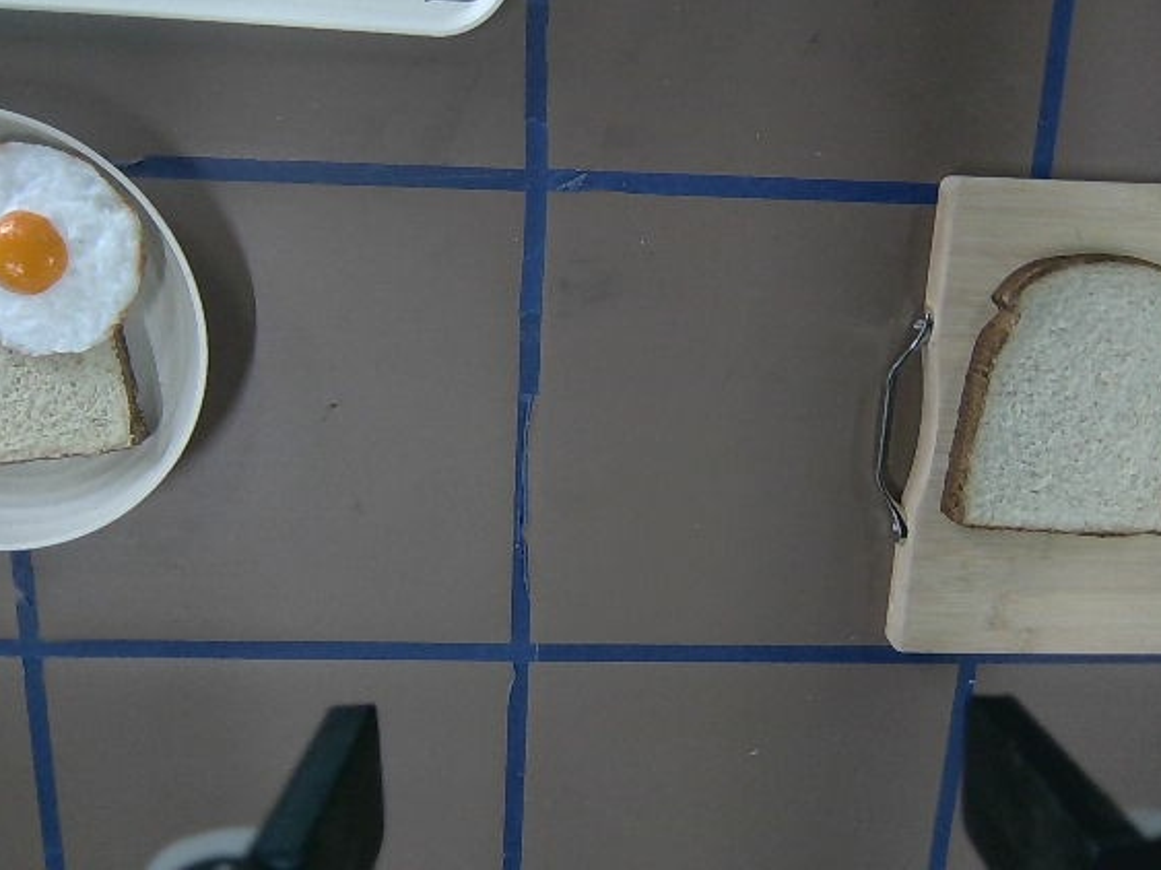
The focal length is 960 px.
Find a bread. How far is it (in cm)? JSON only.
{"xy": [1081, 363], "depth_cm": 44.3}
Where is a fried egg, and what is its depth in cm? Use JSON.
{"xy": [34, 240], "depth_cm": 40.2}
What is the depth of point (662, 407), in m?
0.464
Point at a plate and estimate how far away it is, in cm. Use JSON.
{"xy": [34, 504], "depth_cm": 44.5}
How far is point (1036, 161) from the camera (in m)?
0.448
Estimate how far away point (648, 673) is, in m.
0.496
